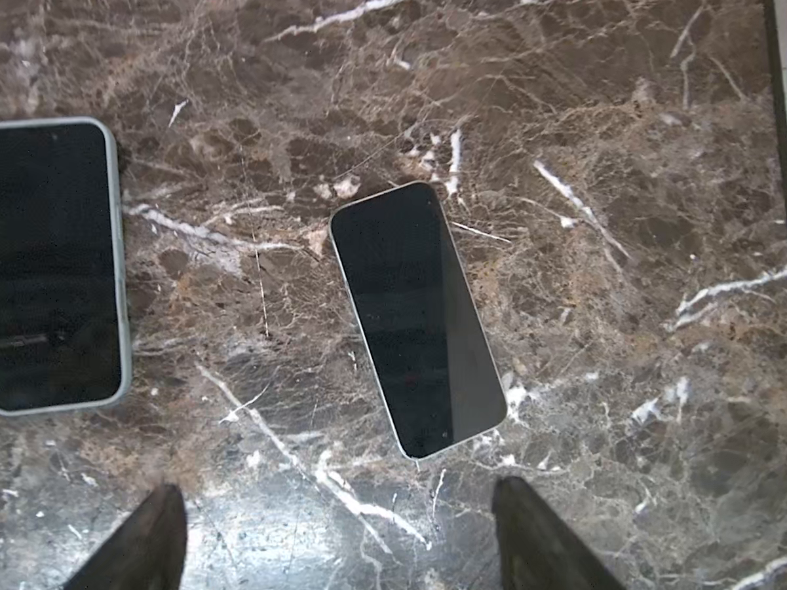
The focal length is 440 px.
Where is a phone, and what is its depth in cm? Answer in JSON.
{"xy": [422, 333], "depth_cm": 26.1}
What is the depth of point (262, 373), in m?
0.260
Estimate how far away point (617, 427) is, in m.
0.281
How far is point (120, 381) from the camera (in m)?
0.244
